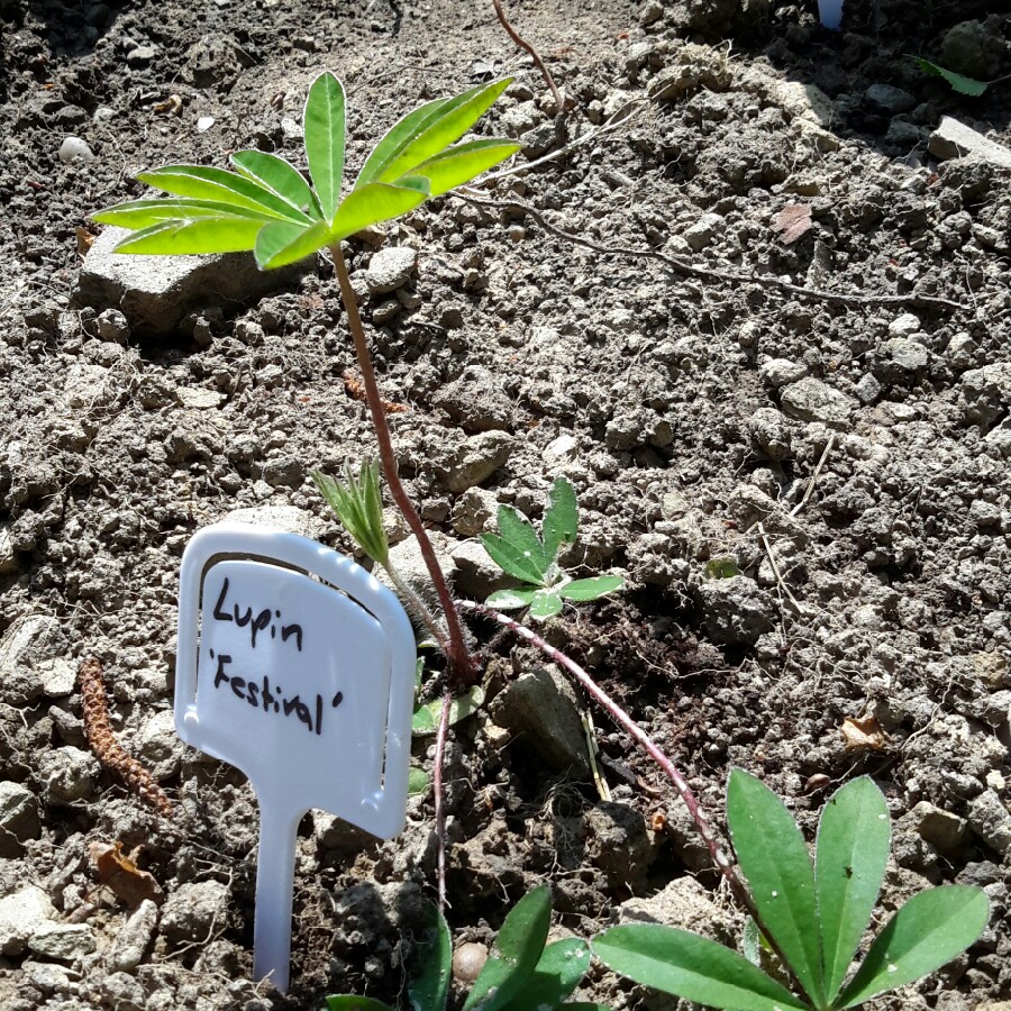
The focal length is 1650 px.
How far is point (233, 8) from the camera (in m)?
0.68
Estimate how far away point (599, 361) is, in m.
0.52
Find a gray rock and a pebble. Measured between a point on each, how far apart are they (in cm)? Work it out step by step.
Gray rock: at (169, 284), depth ~ 53.5 cm
Pebble: at (818, 402), depth ~ 50.0 cm
Offset in the image plane ~ 20.9 cm
Depth offset = 53.5 - 50.0 = 3.5 cm
Straight-line distance = sqrt(offset in the image plane**2 + depth offset**2) = sqrt(20.9**2 + 3.5**2) = 21.2 cm
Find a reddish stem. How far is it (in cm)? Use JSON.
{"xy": [393, 479], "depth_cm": 40.3}
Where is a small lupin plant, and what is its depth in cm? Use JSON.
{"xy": [326, 220], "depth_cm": 38.8}
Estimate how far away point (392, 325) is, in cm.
53.7
